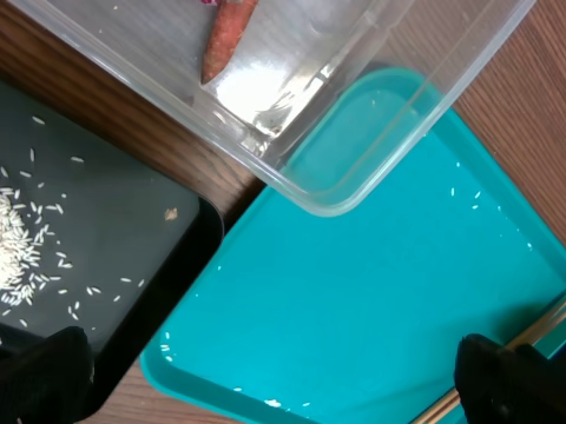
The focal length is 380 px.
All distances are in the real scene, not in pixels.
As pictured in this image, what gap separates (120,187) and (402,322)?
0.910ft

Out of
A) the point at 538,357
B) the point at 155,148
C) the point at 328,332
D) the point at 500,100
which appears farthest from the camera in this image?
the point at 538,357

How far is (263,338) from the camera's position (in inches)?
12.68

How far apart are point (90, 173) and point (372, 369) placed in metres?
0.311

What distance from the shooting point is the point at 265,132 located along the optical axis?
252 mm

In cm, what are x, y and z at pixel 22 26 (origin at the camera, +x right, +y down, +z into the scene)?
(-13.6, -9.7, 19.6)

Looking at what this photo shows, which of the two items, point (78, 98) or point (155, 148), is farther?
point (155, 148)

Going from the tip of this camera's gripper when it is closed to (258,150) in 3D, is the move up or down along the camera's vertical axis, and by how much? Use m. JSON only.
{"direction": "up", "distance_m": 0.075}

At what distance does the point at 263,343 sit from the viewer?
1.064 feet

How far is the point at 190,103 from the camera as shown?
0.230 meters

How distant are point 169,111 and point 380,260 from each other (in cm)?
20.8

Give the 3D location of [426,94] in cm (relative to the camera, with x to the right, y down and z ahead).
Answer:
(6.3, -5.2, 17.0)

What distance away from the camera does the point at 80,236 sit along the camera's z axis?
0.796 ft

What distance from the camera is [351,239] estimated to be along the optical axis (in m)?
0.310

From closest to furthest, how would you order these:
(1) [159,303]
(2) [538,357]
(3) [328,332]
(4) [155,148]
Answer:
(4) [155,148]
(1) [159,303]
(3) [328,332]
(2) [538,357]

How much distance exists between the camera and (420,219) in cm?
32.3

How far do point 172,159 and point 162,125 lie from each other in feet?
0.074

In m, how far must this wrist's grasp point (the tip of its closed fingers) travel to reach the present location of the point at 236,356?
0.245

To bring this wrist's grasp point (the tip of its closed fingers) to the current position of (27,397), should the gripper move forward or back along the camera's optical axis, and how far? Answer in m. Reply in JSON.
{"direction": "back", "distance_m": 0.024}

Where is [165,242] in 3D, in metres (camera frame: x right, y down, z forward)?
(-0.081, 0.021, 0.261)

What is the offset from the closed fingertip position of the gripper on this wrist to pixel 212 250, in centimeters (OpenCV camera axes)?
(-4.5, -0.8, 16.4)

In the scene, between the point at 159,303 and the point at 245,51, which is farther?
the point at 159,303

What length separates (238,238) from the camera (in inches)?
10.96

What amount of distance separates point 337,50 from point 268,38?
4.7 centimetres

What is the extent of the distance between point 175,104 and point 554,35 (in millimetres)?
292

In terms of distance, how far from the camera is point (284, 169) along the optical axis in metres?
0.255

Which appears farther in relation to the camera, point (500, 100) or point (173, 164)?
point (500, 100)
